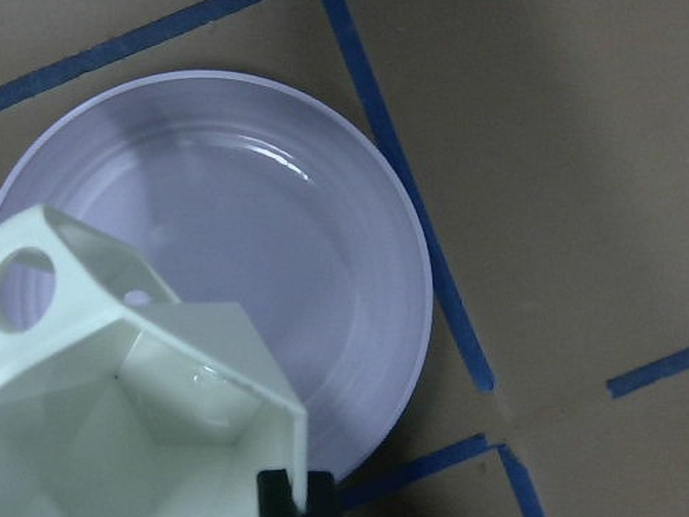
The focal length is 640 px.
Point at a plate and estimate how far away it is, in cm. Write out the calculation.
Location: (255, 198)
Opposite edges: (73, 109), (421, 361)
Apparent size = sqrt((421 - 73)^2 + (361 - 109)^2) = 430 px
Real size ≈ 18.7 cm
Distance from the camera = focal length * real size / apparent size = 640 * 18.7 / 430 = 27.8 cm
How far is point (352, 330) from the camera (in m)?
0.304
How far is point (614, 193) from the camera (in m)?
0.306
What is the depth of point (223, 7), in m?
0.292
